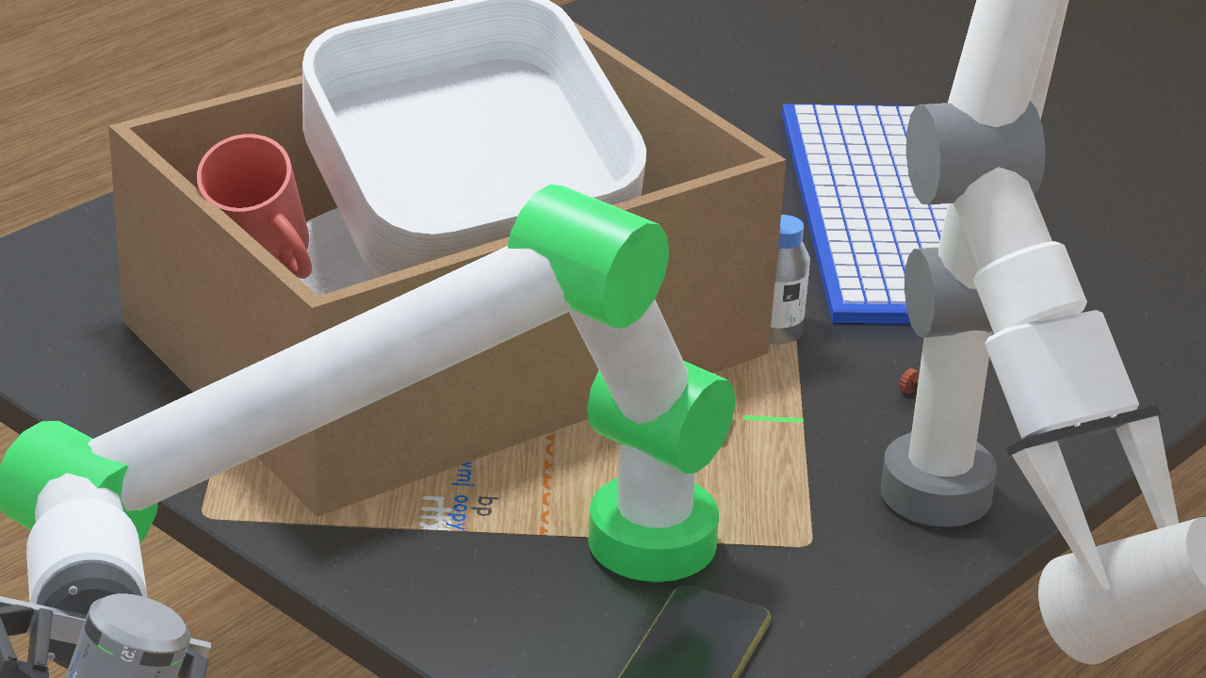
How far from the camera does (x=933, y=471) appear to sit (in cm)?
174.3

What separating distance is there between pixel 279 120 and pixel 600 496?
42.7cm

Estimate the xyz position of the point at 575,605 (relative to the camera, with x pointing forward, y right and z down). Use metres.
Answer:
(1.660, -0.018, 0.177)

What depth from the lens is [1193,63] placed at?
240.7cm

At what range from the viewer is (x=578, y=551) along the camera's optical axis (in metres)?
1.710

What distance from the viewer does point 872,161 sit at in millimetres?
2178

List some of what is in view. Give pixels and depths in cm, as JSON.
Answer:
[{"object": "cup", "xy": [1135, 596], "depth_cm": 141.2}, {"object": "keyboard", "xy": [860, 205], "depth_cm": 210.4}]

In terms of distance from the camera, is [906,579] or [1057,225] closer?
[906,579]

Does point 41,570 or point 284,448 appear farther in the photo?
point 284,448

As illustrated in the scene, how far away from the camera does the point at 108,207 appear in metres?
2.081

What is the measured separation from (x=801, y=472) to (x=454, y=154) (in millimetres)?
353

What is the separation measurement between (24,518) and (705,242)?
561 mm

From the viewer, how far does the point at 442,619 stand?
164.1cm

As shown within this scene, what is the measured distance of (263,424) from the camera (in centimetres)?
149.5

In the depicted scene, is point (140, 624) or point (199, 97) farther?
point (199, 97)

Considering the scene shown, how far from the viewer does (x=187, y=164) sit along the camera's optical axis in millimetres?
1885

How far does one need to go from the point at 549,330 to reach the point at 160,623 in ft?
1.866

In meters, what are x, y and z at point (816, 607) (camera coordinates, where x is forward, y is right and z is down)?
(1.668, 0.143, 0.180)
